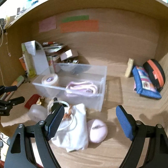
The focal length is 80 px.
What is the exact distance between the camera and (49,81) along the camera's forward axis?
0.880 ft

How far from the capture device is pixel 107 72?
0.419 metres

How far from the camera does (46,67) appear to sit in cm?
39.6

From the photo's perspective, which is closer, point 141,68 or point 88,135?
point 88,135

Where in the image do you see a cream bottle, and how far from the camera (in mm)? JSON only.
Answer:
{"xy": [129, 67], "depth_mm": 335}

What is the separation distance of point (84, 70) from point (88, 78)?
4.4cm

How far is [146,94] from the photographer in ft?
0.729

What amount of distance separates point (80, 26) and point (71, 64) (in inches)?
8.28

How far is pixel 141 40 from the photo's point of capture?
271mm

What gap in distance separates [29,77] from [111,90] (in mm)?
480

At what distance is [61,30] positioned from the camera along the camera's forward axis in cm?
36.7

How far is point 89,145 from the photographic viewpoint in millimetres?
158

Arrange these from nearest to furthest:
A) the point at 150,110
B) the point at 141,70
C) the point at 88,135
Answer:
the point at 88,135 → the point at 150,110 → the point at 141,70

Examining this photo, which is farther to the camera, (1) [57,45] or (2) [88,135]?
(1) [57,45]

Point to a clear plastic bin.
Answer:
(102, 90)

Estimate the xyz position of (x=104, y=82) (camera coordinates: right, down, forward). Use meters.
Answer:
(0.062, -0.005, 0.230)

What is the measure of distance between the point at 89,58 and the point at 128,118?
39.9 centimetres

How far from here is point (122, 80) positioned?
35.6 centimetres

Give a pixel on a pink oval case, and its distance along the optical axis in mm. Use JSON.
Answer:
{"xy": [97, 130], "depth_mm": 153}

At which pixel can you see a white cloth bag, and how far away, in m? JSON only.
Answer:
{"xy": [75, 130], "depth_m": 0.142}

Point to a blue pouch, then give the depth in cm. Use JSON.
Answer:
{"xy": [145, 82], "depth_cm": 23.8}

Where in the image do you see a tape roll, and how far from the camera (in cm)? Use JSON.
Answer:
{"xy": [50, 78], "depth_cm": 27.8}

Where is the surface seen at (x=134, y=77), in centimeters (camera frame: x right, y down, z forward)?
(22.1, -3.1, 29.7)
